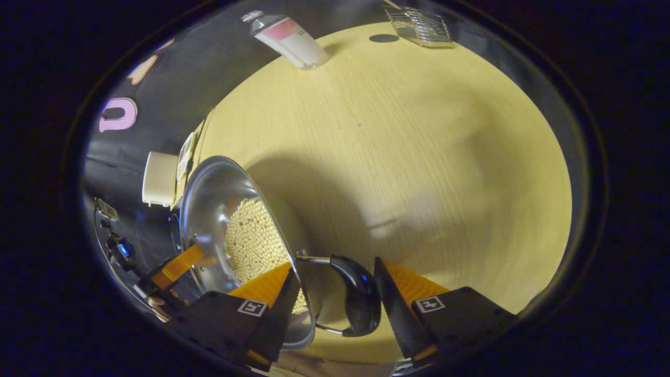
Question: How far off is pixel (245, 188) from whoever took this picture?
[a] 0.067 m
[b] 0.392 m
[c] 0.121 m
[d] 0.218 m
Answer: d

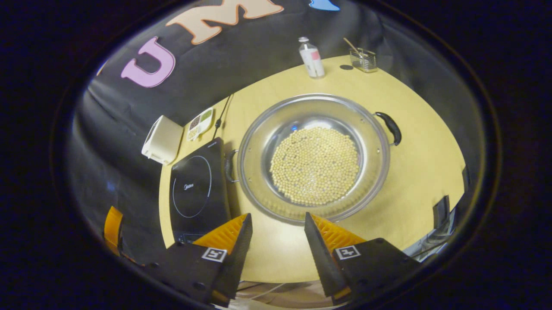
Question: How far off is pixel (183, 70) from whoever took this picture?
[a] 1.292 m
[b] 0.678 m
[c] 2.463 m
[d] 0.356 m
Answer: d

